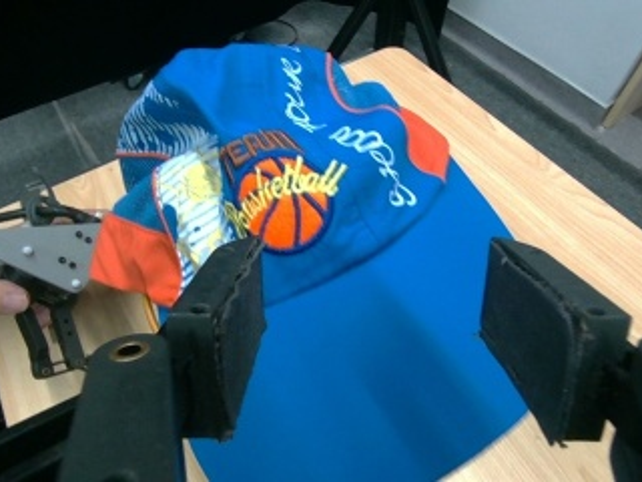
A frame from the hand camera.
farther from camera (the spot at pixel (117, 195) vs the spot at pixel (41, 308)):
The spot at pixel (117, 195)
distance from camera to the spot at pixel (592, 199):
47 cm
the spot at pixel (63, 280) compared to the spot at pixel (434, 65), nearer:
The spot at pixel (63, 280)
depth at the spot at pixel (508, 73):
156 cm
